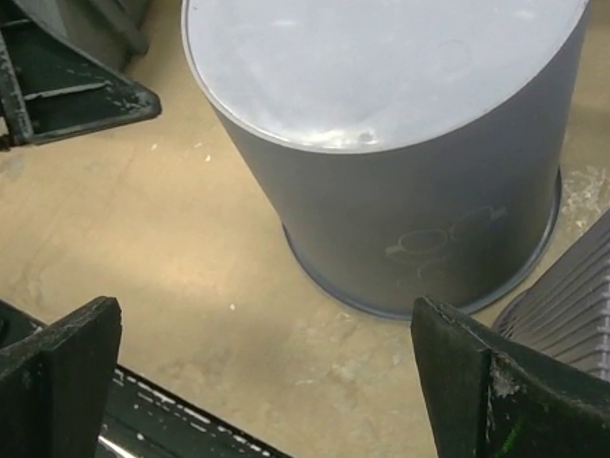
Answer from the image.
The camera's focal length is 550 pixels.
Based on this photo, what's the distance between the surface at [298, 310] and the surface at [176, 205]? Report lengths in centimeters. 17.7 centimeters.
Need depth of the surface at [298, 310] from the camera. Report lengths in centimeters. 49.8 centimeters.
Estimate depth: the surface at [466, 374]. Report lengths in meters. 0.109 meters.
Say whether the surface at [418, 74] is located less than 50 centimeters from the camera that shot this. Yes.
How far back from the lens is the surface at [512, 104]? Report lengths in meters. 0.227 meters.
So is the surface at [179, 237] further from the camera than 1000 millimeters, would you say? No.
